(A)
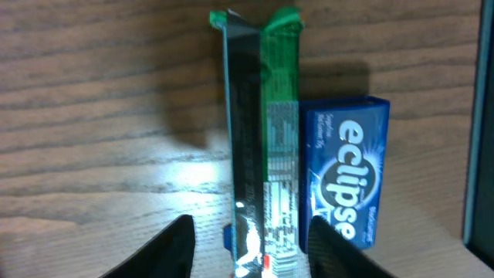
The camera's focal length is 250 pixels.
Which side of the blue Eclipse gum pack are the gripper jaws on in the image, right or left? left
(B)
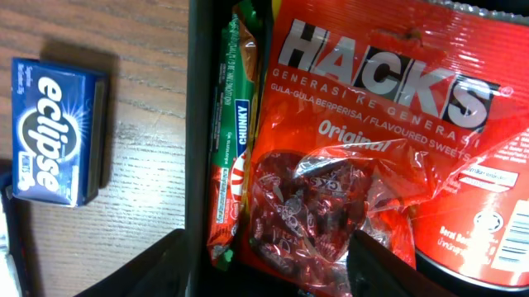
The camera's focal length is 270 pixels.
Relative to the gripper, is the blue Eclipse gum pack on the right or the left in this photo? left
